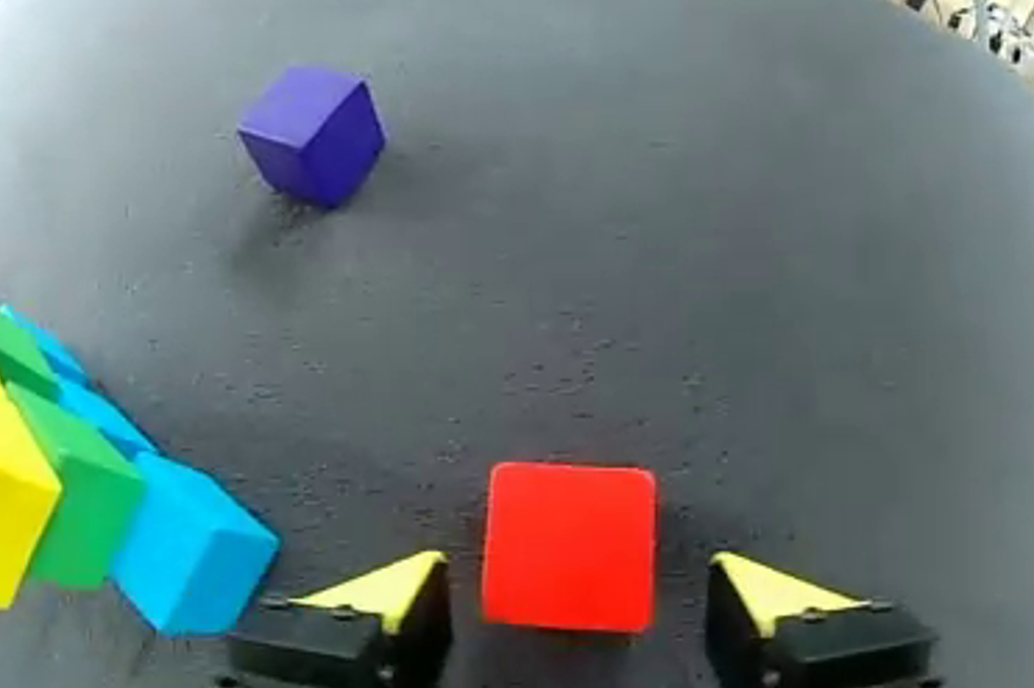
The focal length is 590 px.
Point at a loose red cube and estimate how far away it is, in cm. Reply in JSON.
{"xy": [569, 547], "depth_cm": 10.1}
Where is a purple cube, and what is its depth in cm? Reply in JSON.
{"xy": [316, 135], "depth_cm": 14.4}
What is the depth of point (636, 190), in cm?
17.1
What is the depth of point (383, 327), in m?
0.152
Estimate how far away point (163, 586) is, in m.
0.093
